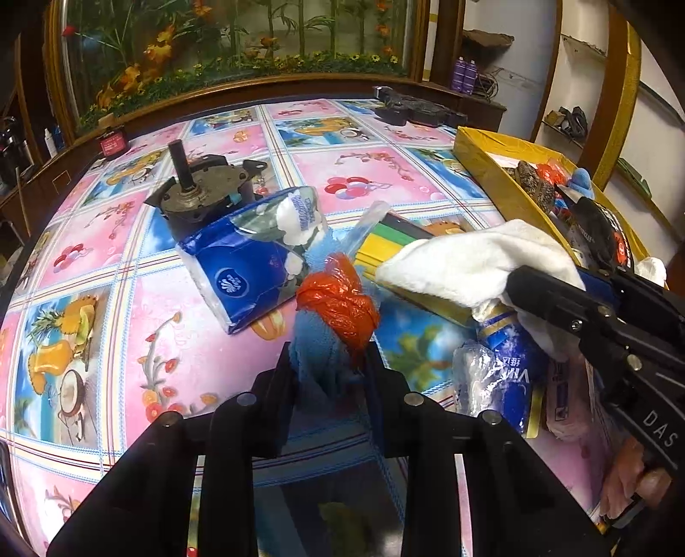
Looking at this photo, what's the depth of the orange-red plastic wrap located at (338, 306) in cm?

Approximately 11.1 centimetres.

please estimate depth for the point at (150, 313)
[cm]

Approximately 14.2 centimetres.

Can you see whether the blue tissue pack located at (244, 266) or the point at (268, 88) is farther from the camera?

The point at (268, 88).

I'd like the distance from the camera to the flowered tablecloth located at (129, 300). [cm]

Approximately 14.7 centimetres.

